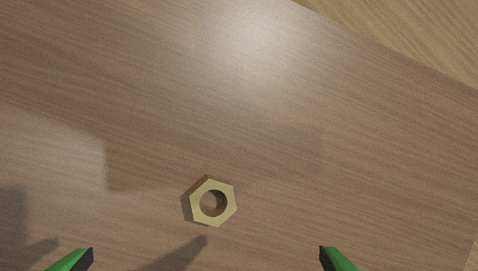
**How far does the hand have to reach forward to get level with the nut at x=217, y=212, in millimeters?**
104 mm

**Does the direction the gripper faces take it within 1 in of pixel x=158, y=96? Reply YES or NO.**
NO

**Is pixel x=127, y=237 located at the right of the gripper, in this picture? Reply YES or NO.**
NO

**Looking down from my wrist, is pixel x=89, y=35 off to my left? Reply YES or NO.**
YES

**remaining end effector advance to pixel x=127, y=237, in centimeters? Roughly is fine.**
10 cm

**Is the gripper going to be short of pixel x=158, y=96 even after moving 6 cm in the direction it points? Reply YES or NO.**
YES

